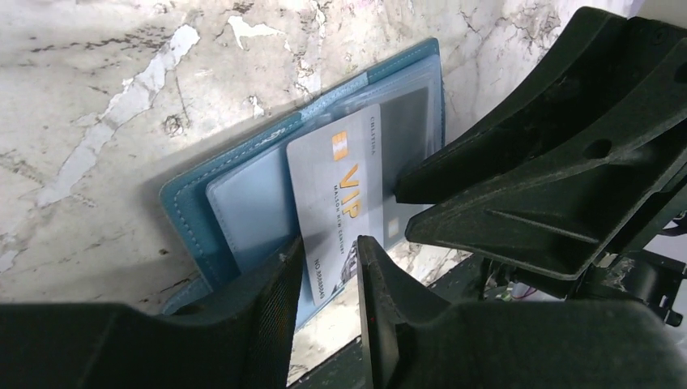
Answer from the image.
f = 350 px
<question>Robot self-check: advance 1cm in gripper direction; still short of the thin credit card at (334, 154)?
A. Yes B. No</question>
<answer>A</answer>
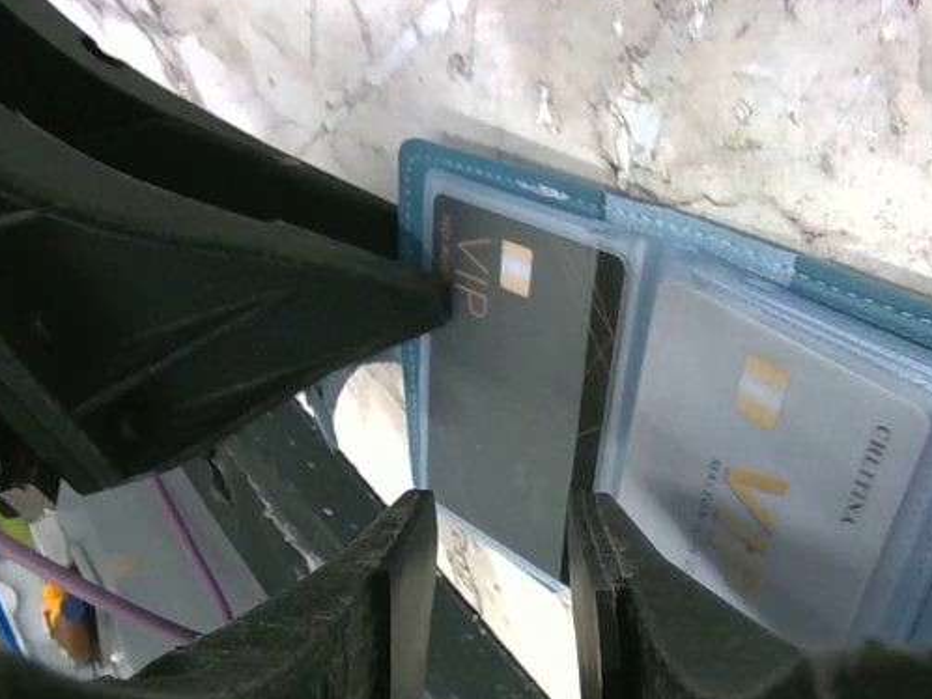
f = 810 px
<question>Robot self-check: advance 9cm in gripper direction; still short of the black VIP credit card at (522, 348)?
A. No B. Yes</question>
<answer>A</answer>
